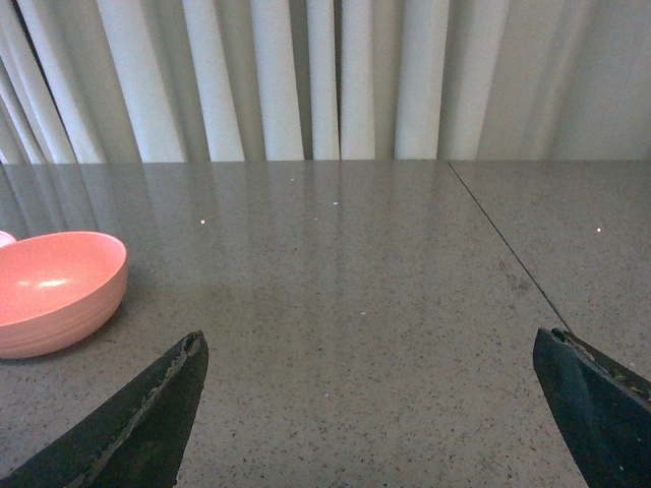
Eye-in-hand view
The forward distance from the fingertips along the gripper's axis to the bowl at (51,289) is 0.227 meters.
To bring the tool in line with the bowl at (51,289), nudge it left.
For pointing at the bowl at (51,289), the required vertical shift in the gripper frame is down.
